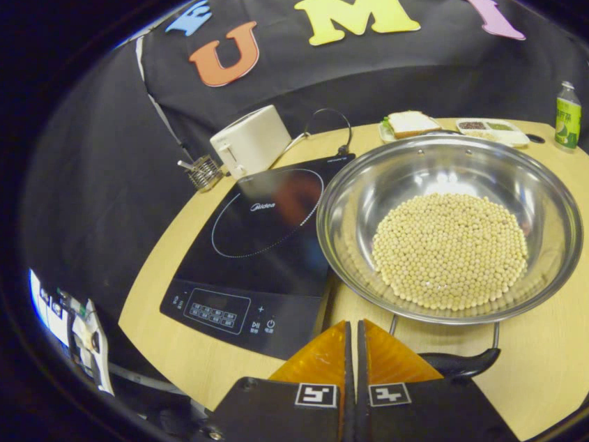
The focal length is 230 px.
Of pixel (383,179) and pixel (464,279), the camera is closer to pixel (464,279).
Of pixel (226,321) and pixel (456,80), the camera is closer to pixel (226,321).
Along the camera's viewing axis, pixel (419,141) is 0.26 metres out.
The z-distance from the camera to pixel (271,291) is 0.23 metres.
